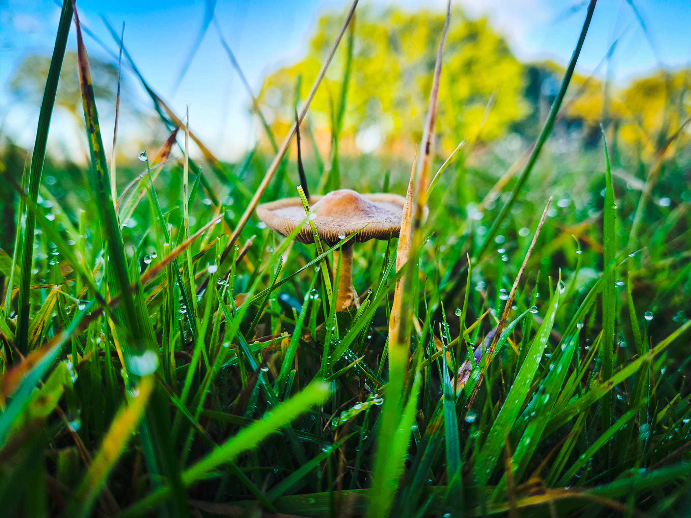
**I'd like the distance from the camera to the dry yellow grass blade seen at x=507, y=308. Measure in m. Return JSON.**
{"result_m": 0.094}

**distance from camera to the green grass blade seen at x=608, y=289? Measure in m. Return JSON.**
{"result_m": 0.089}

